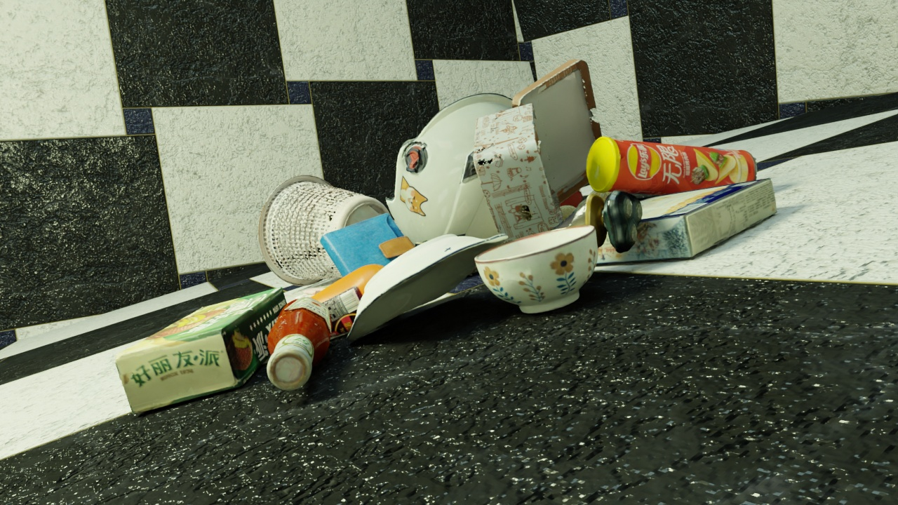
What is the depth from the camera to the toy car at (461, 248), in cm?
87.8
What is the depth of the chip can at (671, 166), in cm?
84.8
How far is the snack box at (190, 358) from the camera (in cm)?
72.8
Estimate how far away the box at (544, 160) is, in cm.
85.2
